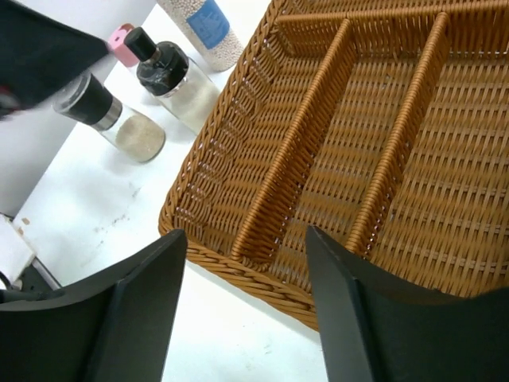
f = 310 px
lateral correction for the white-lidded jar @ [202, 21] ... left
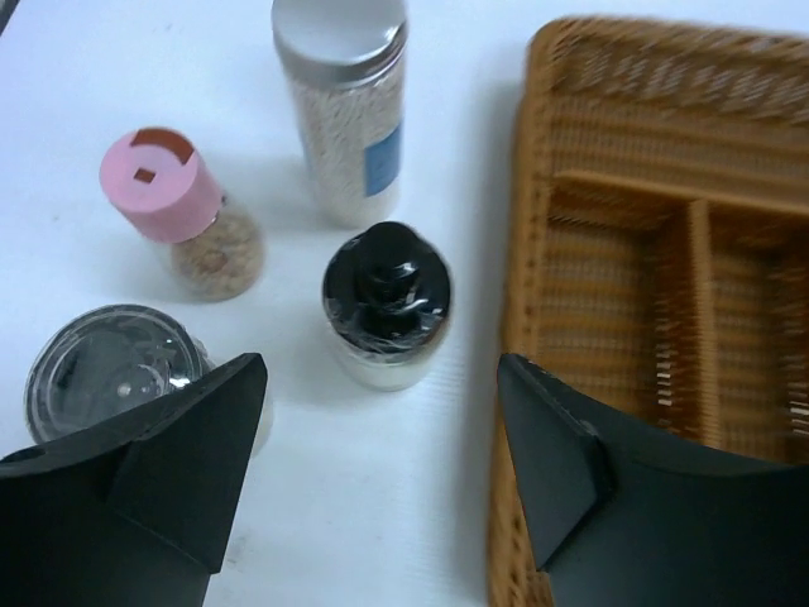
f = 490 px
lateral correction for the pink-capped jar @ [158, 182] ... left
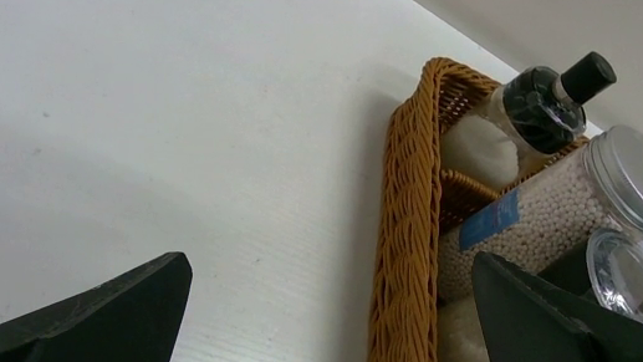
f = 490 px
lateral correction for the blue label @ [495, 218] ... right
